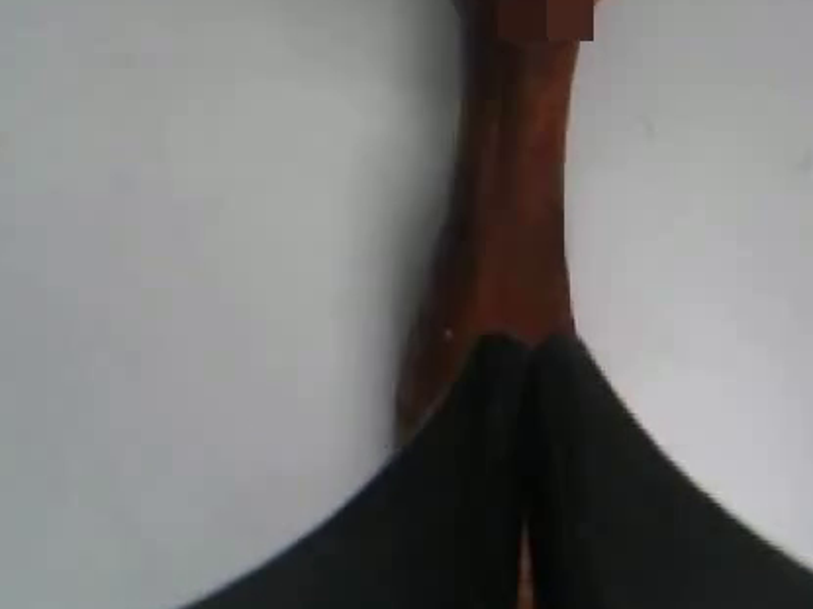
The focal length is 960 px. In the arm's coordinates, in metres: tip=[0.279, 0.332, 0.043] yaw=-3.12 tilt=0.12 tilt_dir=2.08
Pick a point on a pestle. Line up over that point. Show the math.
Pestle: at (514, 128)
Where the gripper would land: (511, 312)
Offset right in the image ≈ 0.000 m
Offset up in the image ≈ 0.030 m
Image right, in the arm's axes = (cos(yaw), sin(yaw)) = (cos(-3.12), sin(-3.12)) = (-1.000, -0.022)
Image up, in the arm's axes = (-sin(yaw), cos(yaw)) = (0.022, -1.000)
Move = offset right · image right + offset up · image up = 0.000 · (-1.000, -0.022) + 0.030 · (0.022, -1.000) = (0.001, -0.030) m
Goal = tip + move = (0.279, 0.332) + (0.001, -0.030) = (0.280, 0.302) m
Length of the move = √(0.001² + (-0.030)²) = 0.030 m
Lined up to begin with (within 0.02 m)? 0.030 ≥ 0.02, so no
